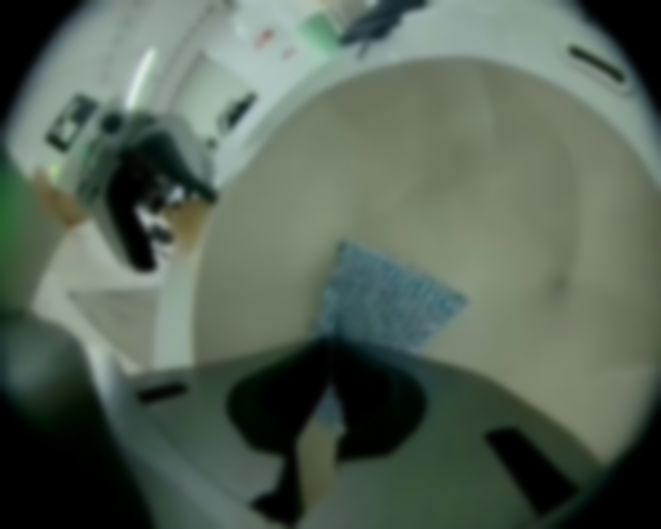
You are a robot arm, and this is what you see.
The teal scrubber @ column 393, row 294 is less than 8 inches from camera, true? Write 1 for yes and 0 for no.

1

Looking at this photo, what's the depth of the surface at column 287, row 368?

Looks like 2.6 inches.

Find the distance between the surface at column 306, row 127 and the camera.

Roughly 3.7 inches.

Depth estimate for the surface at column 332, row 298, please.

Depth: 5.0 inches.

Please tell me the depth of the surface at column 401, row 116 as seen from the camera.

About 3.5 inches.

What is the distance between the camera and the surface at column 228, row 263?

Around 3.9 inches.

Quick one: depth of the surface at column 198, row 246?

About 3.8 inches from the camera.

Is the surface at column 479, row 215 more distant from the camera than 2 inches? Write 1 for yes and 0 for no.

1

